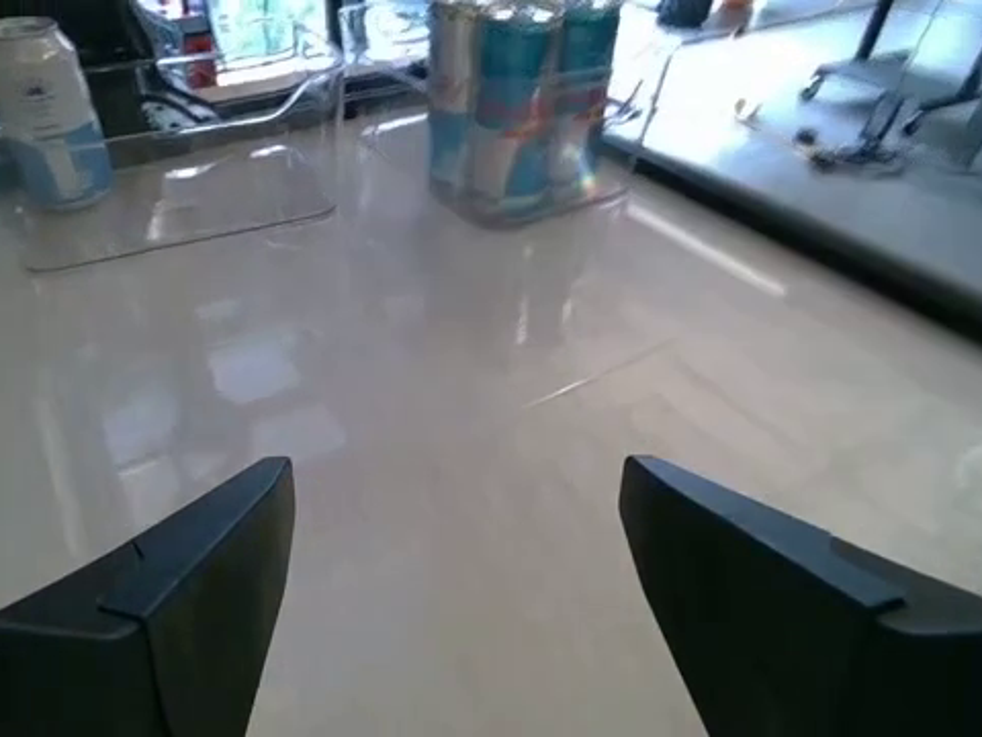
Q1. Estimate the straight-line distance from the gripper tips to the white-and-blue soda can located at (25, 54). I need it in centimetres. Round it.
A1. I'd put it at 43 cm.

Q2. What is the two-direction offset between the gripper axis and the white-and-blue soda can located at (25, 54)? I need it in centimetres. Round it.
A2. Move the gripper 24 cm left and 9 cm up.

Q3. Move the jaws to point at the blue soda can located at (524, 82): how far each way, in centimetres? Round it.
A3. Translate 7 cm right and 8 cm up.

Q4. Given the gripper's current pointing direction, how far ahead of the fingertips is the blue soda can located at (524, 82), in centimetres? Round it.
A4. 37 cm more.

